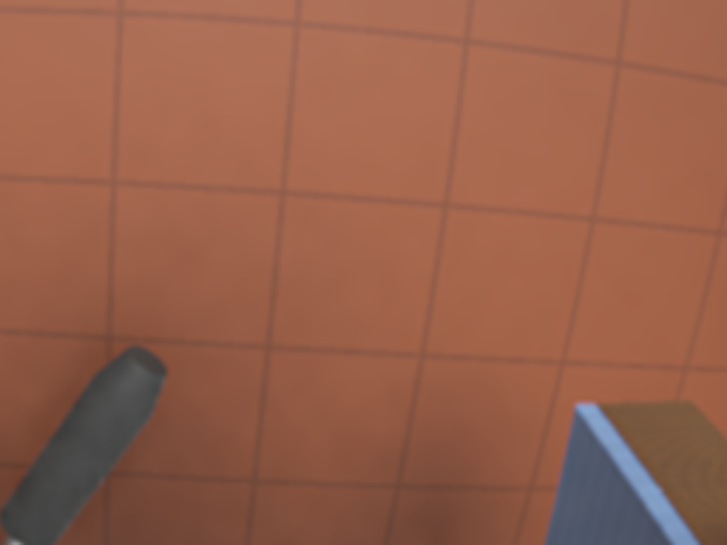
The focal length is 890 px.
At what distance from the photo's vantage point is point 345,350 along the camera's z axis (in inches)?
5.48

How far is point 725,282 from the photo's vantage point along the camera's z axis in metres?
0.147

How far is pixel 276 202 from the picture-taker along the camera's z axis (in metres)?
0.129

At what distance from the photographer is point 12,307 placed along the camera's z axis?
0.419 ft

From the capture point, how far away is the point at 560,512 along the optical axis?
0.297 ft

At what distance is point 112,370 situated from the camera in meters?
0.126

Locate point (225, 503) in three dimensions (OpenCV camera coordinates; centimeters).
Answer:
(-2.3, 3.9, 14.5)

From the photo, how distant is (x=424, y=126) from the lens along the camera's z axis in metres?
0.129

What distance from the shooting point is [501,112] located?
0.428 ft

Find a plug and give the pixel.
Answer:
[75,458]
